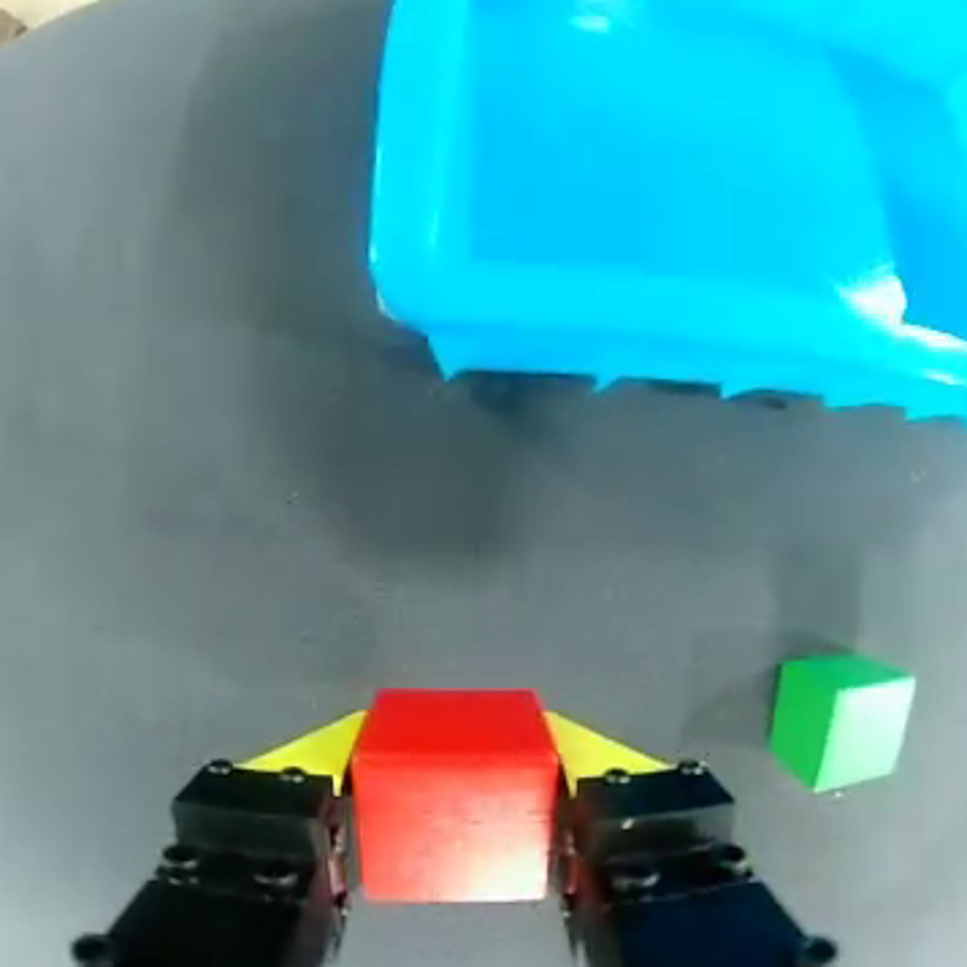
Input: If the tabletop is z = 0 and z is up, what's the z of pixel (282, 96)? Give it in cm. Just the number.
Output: 0.0
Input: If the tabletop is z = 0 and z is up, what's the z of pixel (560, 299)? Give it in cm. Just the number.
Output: 7.1
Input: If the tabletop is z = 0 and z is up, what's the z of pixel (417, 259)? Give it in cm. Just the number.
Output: 7.2
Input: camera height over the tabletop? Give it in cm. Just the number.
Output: 13.8
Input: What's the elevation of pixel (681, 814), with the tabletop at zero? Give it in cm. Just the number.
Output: 7.2
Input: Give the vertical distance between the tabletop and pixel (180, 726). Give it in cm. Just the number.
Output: 0.0
